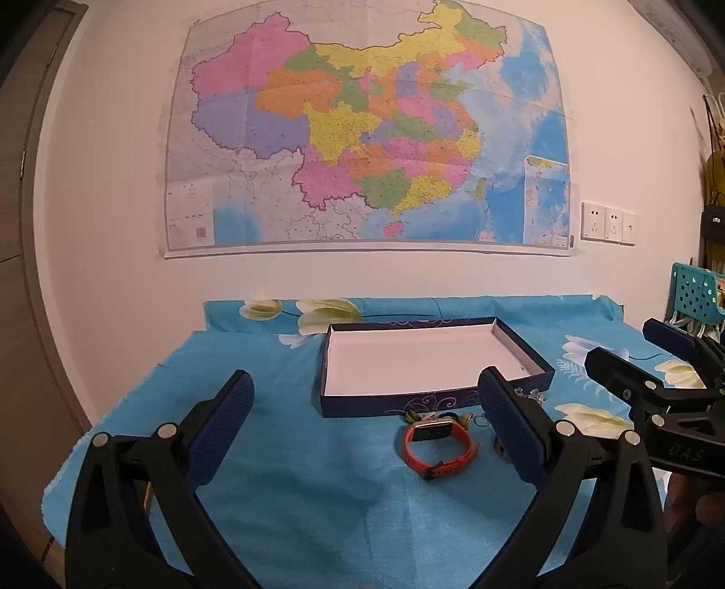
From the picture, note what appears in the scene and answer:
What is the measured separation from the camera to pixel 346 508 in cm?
17.2

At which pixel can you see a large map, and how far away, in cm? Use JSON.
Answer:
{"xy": [363, 132], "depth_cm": 44.7}

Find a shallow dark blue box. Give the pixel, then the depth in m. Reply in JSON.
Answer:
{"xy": [390, 402], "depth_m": 0.280}

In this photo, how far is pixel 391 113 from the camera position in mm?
435

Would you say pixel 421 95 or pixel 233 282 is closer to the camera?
pixel 421 95

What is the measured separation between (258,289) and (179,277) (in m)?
0.206

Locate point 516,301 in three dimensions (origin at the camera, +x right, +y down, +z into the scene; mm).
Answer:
(317, 20, 523)

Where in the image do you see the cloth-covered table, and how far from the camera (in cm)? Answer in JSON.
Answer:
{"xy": [281, 499], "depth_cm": 17.6}

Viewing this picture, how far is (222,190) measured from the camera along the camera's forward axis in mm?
476

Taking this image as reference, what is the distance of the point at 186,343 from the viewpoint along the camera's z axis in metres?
0.418

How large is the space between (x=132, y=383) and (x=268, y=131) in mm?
818

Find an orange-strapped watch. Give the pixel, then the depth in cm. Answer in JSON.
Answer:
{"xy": [437, 442], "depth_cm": 24.3}

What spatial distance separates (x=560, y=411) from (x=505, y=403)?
0.910ft

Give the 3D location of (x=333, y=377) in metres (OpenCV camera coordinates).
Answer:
(-0.042, 0.113, 0.357)

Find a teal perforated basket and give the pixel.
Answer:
[693,295]

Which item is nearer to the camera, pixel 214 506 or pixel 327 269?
pixel 214 506

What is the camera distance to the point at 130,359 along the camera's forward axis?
23.25 inches

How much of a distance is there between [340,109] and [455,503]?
0.585 m

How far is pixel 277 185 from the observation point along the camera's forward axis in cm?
47.7

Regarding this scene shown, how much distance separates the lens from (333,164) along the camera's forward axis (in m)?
0.466

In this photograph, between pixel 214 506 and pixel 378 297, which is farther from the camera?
pixel 378 297

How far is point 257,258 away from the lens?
0.515 metres
